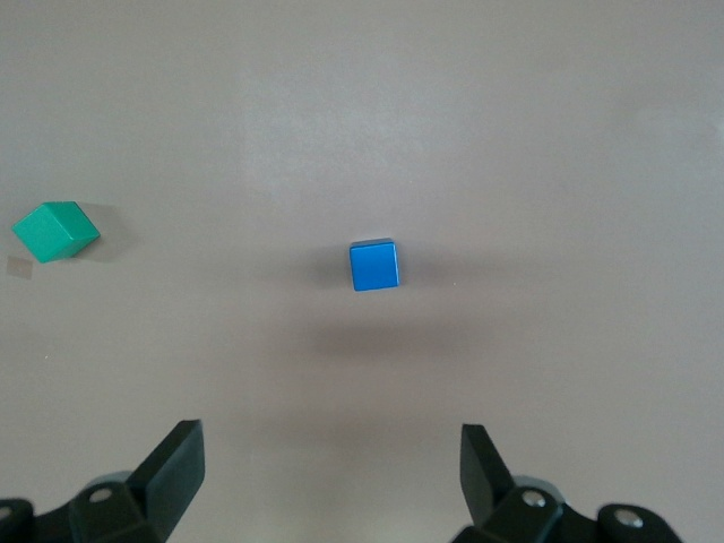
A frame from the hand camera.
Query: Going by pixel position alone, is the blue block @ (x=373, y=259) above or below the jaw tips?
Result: above
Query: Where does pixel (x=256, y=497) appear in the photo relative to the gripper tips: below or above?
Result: below
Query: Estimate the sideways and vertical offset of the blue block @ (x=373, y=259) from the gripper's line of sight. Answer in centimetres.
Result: right 2.3; up 3.8
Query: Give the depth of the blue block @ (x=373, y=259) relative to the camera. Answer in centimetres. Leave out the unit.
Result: 47.9
